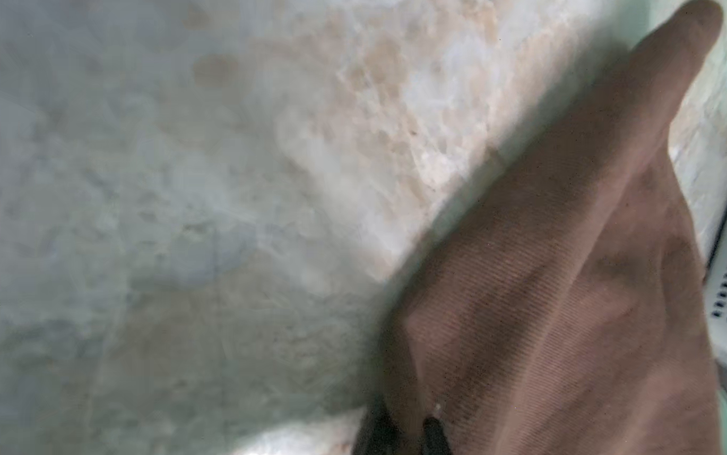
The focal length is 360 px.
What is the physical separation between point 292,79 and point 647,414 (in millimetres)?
188

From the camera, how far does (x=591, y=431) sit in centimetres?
13.1

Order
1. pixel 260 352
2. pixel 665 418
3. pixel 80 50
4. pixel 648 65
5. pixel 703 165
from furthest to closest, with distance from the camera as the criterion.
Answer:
pixel 703 165, pixel 665 418, pixel 648 65, pixel 260 352, pixel 80 50

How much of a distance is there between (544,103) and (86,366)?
14.4cm

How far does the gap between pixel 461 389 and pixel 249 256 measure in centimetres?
6.5

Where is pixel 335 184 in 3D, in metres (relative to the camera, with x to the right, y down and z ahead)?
(-0.006, -0.009, 0.085)

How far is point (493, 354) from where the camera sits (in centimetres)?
9.7

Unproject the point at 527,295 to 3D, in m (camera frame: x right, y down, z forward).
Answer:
(0.048, 0.019, 0.099)

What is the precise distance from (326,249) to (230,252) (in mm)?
22

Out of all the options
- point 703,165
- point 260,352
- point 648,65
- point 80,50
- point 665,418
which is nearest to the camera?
point 80,50

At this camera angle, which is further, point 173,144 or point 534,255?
point 534,255

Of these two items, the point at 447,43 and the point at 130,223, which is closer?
the point at 130,223

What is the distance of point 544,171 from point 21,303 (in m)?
0.125

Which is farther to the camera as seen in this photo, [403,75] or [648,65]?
[648,65]

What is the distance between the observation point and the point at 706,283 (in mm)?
358

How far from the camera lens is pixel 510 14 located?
106mm

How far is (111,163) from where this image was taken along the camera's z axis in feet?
0.205

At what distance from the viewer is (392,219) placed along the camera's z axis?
9.7 centimetres

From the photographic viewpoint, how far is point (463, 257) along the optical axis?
10.1 cm

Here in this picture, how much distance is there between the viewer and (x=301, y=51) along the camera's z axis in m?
0.075

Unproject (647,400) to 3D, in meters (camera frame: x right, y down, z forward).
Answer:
(0.123, 0.070, 0.142)

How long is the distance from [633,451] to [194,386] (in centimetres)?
18.1

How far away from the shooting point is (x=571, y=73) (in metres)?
0.131
